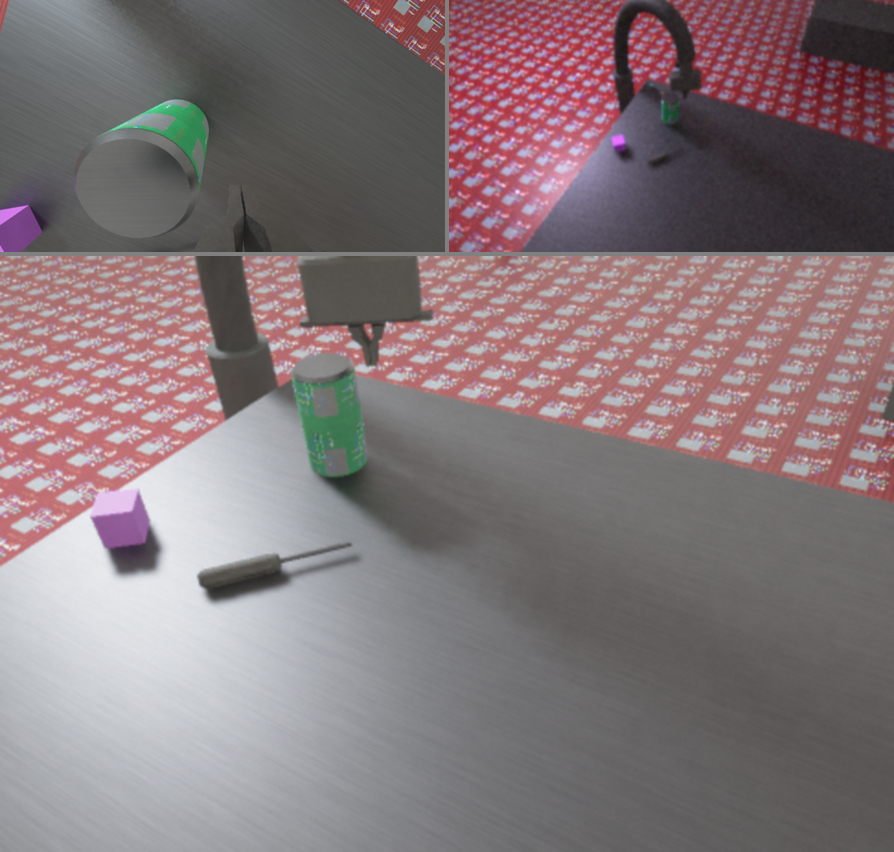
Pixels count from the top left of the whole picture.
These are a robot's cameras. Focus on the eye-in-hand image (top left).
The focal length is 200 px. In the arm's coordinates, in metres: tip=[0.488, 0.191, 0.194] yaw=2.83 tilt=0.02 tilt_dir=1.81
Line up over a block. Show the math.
Block: pixel (17, 229)
Going straight down, the gripper lands at: (228, 132)
Error right in the picture ~ -0.239 m
Error up in the picture ~ -0.109 m
Picture right, in the arm's axes = (cos(yaw), sin(yaw)) = (cos(2.83), sin(2.83)) = (-0.952, 0.307)
Picture up, in the arm's axes = (-sin(yaw), cos(yaw)) = (-0.307, -0.952)
Move = error right * picture right + error up * picture up = -0.239 * (-0.952, 0.307) + (-0.109) * (-0.307, -0.952) = (0.261, 0.030) m
Target = tip + move = (0.488, 0.191) + (0.261, 0.030) = (0.749, 0.221) m
Length of the move = sqrt(0.261**2 + 0.030**2) = 0.263 m
Lined up to begin with (within 0.02 m)? 0.263 >= 0.02, so no
